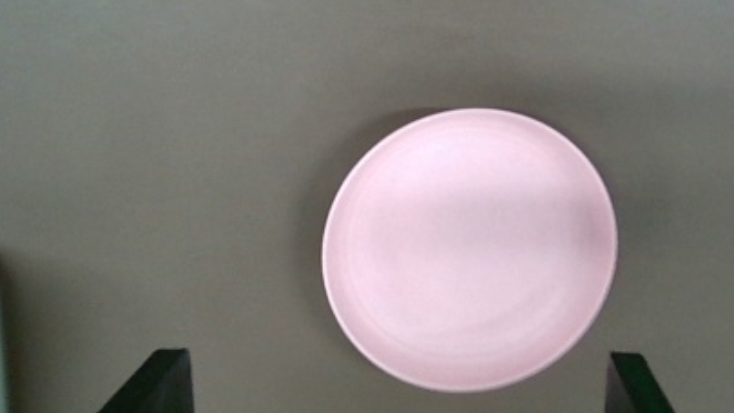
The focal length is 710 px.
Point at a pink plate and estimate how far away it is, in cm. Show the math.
Location: (470, 234)
Edges: (323, 249), (615, 249)
Apparent span = 615 - 323 = 292 px
Actual span: about 19.9 cm
Depth = focal length * actual span / apparent span = 710 * 19.9 / 292 = 48.4 cm
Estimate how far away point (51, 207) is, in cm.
44.8
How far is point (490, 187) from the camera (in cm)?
48.1
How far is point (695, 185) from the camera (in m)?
0.510
